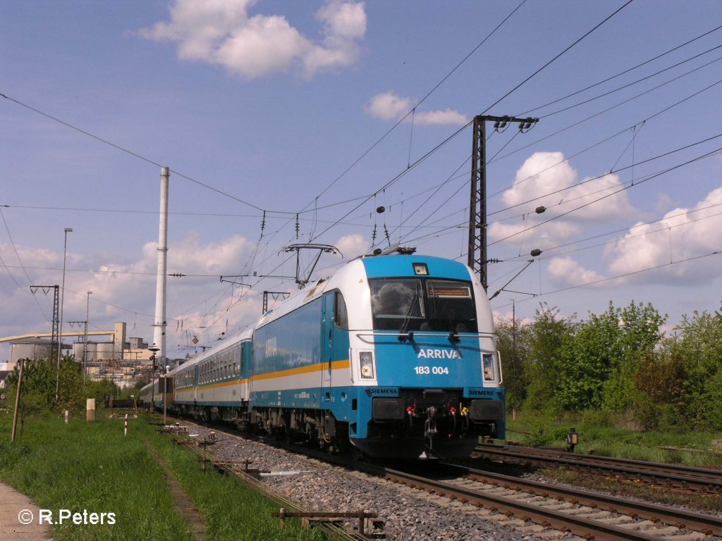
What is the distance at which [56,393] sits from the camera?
4734cm

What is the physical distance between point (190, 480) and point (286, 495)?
5.37 feet

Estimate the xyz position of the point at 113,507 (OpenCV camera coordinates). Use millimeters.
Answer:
(-2949, 2823, 9617)

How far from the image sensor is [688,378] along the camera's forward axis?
36.1 metres

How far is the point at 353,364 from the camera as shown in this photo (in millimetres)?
13758

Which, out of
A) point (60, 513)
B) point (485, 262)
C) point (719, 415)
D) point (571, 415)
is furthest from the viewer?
point (571, 415)

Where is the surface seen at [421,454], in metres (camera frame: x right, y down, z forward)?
(1.10, 3.32, 14.55)

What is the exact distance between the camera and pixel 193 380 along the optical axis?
45.0m

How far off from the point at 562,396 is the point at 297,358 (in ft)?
125

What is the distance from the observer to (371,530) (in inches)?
346

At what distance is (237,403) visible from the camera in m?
29.1

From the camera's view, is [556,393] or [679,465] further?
[556,393]

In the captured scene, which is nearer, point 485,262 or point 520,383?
point 485,262

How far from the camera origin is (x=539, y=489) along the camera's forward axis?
1172 cm

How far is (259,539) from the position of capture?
318 inches

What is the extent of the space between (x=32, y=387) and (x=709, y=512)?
42.1 m

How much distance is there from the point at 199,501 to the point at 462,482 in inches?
182

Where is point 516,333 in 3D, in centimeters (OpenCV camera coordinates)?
(1483, 602, 7706)

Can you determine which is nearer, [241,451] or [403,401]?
[403,401]

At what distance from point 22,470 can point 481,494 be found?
850 cm

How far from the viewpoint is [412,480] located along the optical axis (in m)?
13.4

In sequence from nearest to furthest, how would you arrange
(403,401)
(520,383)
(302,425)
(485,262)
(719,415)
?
(403,401) < (302,425) < (485,262) < (719,415) < (520,383)

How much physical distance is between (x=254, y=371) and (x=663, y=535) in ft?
58.6
